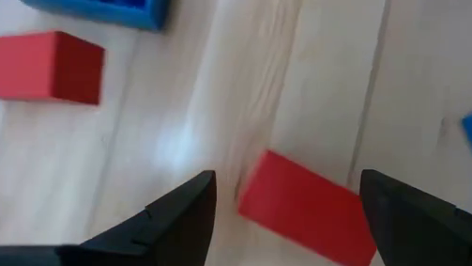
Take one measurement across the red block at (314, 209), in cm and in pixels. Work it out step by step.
Actual size ~ 2.9 cm
Edges: (297, 244), (329, 181)
Size in the image = sqrt((329 - 297)**2 + (244 - 181)**2) = 71 px
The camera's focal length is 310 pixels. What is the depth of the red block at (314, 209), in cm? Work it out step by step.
Distance = focal length * actual size / size in the image = 310 * 2.9 / 71 = 12.7 cm
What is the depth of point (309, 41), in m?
0.16
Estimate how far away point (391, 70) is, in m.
0.16
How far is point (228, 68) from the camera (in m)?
0.15
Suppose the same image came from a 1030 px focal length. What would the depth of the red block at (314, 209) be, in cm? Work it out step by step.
Distance = focal length * actual size / size in the image = 1030 * 2.9 / 71 = 42.1 cm
